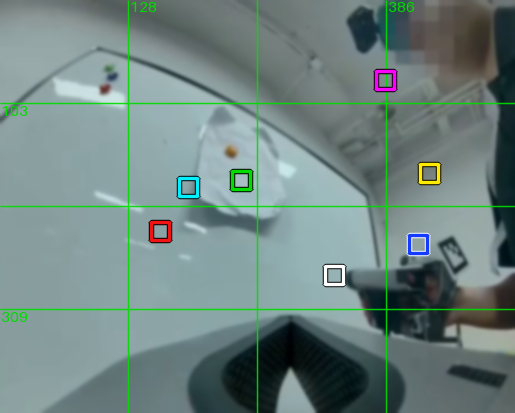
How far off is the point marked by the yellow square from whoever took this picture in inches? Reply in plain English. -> I'd estimate 63.6 in.
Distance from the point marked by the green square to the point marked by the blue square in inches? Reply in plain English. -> My estimate is 84.2 in.
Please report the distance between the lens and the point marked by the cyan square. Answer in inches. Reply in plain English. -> Depth: 13.3 in.
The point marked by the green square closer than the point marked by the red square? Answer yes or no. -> no
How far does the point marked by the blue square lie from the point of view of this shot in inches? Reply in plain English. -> The point marked by the blue square sits about 57.4 in away.
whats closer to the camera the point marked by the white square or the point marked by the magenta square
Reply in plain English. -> That would be the point marked by the white square.
